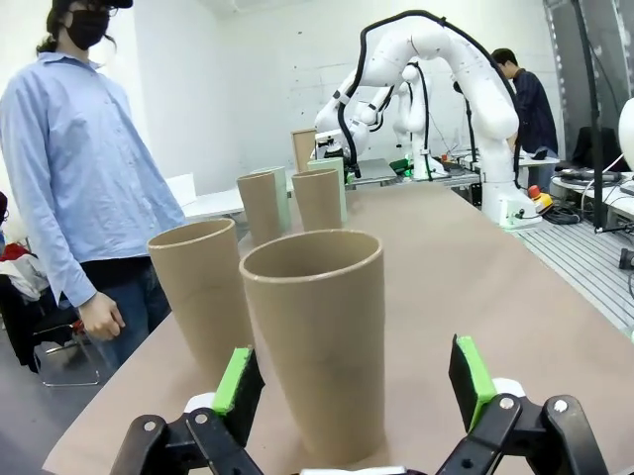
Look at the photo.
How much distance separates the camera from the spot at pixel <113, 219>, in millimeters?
That's 726 mm.
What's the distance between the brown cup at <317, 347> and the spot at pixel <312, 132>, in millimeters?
Best guess: 2477 mm.
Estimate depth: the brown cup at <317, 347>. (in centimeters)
Its depth is about 19.9 cm.
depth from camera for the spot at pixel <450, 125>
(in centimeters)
It's 330.7 cm away.
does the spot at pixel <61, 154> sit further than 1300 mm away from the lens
no
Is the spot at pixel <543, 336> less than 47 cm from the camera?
yes
